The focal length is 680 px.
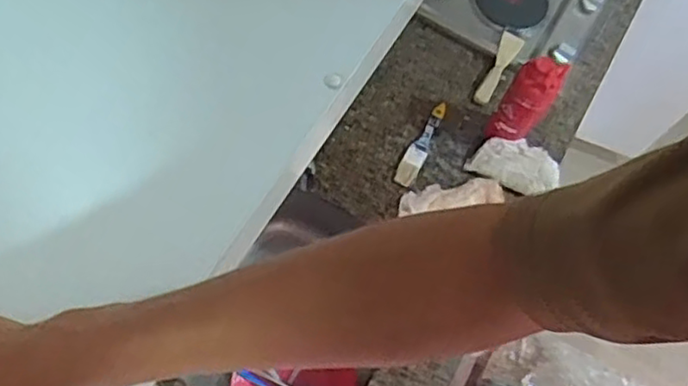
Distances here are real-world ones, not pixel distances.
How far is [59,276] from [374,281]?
16.51 inches

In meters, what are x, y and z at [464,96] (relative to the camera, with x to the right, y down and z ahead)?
(0.237, -0.189, 1.333)

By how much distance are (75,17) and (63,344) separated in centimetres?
32.6

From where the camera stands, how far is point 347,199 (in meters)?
1.21

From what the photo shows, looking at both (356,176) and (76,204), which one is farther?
(356,176)

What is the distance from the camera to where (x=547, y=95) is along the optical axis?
3.573ft

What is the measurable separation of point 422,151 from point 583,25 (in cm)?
44.8

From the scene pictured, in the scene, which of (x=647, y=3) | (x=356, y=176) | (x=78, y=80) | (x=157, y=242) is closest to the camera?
(x=78, y=80)

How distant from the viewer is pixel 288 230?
1.37 metres

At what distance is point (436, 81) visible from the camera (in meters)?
1.33

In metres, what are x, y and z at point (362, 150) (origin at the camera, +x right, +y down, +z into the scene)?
(0.034, -0.078, 1.241)

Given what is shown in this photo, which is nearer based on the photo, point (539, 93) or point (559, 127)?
point (539, 93)

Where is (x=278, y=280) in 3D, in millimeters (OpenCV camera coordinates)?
(-33, 44, 346)

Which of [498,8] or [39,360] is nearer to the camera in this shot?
[39,360]

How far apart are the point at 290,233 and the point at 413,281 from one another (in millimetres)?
1047

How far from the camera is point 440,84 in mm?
1332

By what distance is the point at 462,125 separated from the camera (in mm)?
1266

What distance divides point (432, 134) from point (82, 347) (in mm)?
977

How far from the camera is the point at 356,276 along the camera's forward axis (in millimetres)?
340

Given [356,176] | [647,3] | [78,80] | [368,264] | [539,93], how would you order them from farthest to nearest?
[647,3], [356,176], [539,93], [78,80], [368,264]

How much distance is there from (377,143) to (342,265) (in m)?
0.92

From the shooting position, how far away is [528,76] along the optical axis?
3.599 feet

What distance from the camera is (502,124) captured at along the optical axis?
119.8 centimetres
